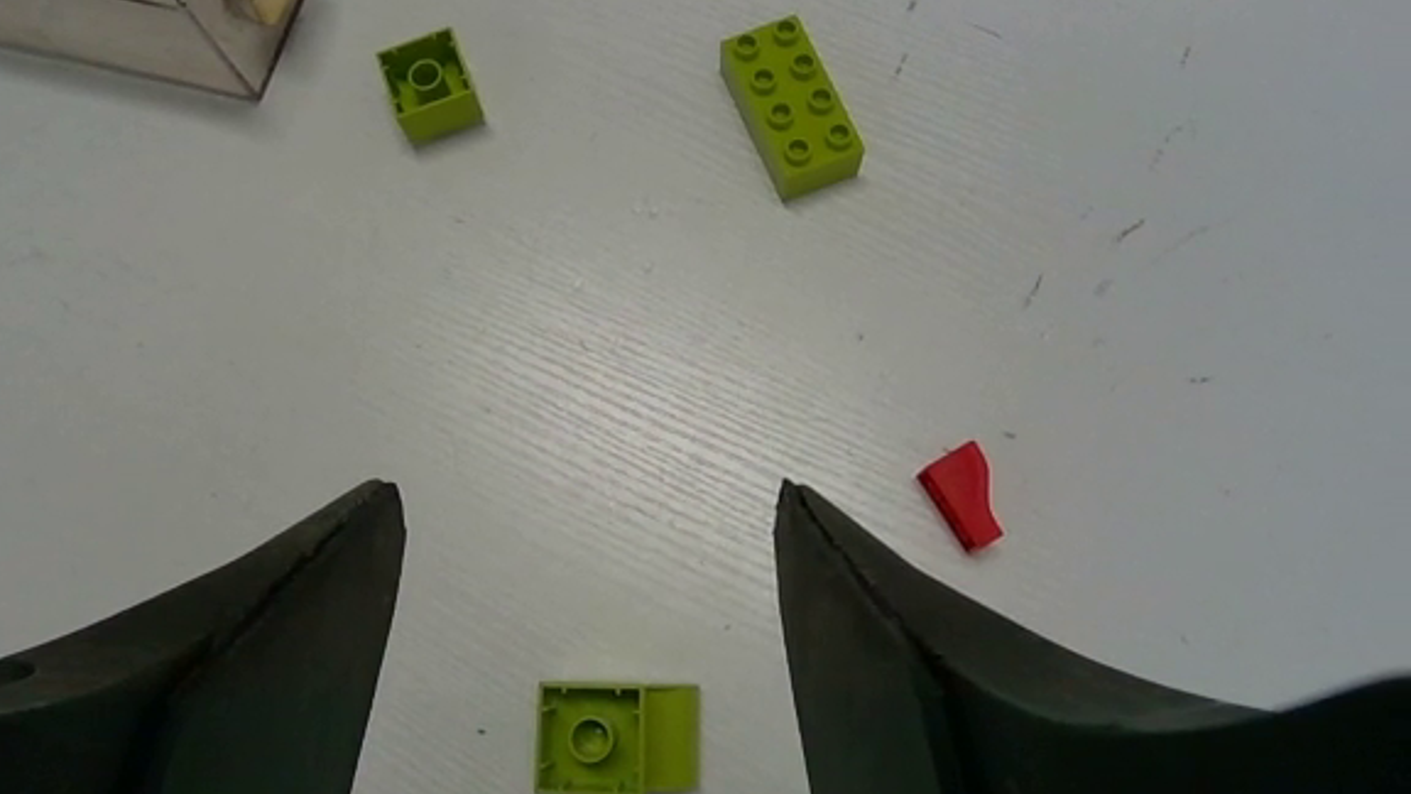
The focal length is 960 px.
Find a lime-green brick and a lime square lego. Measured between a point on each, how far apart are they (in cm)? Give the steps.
Lime-green brick: pixel (782, 89), depth: about 35.7 cm
Lime square lego: pixel (427, 79), depth: about 37.7 cm
Gap in the image plane: about 13.7 cm
Depth gap = 37.7 - 35.7 = 2.0 cm
Distance = sqrt(gap in the image plane^2 + depth gap^2) = sqrt(13.7^2 + 2.0^2) = 13.8 cm
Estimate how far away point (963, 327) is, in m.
0.347
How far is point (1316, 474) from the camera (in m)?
0.323
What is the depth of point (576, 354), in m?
0.355
